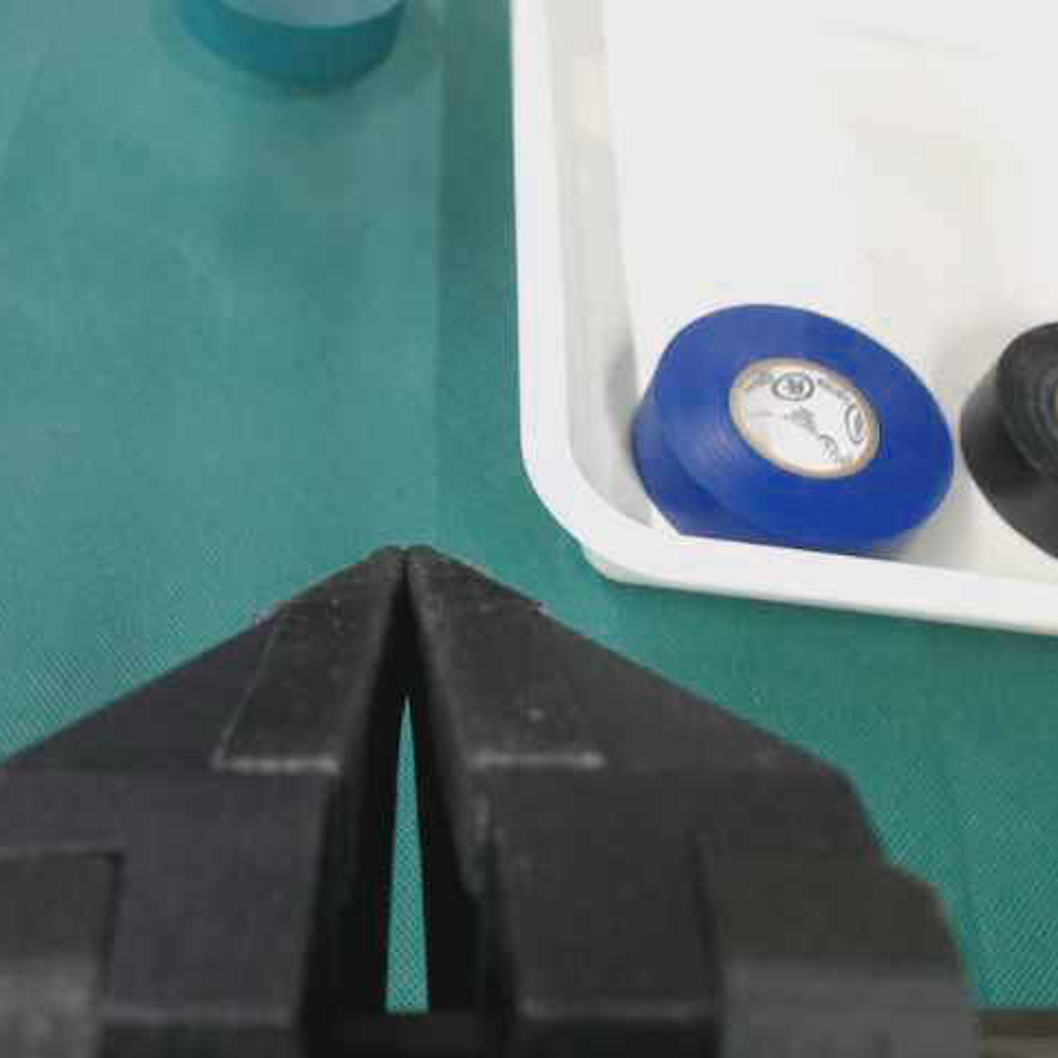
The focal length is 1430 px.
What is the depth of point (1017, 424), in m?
0.373
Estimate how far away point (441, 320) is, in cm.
38.0
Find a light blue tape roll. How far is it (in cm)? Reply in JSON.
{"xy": [289, 34], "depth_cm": 41.5}
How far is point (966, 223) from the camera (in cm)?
44.4
